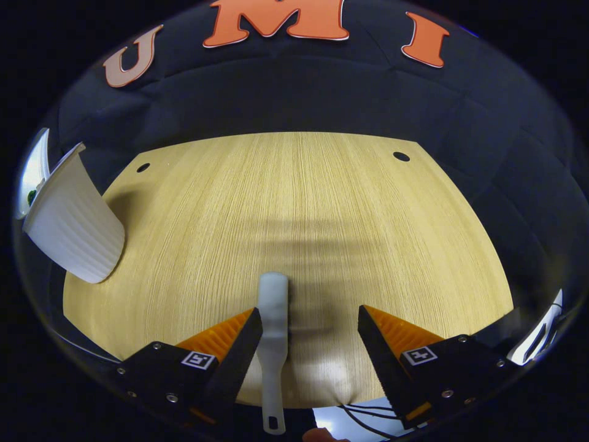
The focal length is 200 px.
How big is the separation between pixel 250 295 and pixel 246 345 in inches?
5.55

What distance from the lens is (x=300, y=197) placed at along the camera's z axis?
368mm

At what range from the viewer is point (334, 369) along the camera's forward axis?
16.8 centimetres

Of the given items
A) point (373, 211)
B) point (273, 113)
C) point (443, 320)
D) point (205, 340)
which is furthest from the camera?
point (273, 113)

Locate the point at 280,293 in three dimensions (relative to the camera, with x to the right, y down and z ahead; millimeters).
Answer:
(-17, 94, 210)

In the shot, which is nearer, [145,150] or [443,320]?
[443,320]

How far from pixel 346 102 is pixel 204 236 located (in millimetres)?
557

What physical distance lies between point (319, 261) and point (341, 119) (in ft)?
1.690

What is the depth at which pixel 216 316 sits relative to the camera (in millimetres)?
221

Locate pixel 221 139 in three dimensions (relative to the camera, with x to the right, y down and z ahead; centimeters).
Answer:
(-24.9, -31.3, 58.3)

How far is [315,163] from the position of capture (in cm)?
44.7

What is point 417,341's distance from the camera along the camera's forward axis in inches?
2.96

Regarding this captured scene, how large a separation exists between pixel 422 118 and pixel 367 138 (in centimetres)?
23.2

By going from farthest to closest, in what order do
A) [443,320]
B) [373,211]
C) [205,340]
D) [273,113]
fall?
[273,113] → [373,211] → [443,320] → [205,340]

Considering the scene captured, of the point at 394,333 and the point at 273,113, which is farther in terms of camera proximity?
the point at 273,113

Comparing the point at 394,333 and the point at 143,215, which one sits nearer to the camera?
the point at 394,333

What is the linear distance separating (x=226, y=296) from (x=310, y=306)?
0.379ft

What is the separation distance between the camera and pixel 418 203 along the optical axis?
1.138 ft

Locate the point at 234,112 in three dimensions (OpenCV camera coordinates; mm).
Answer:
(-194, -389, 510)

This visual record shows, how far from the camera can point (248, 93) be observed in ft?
1.488

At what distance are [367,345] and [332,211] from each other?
0.865 ft

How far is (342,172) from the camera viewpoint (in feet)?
1.383

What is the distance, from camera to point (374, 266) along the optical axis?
26.4cm
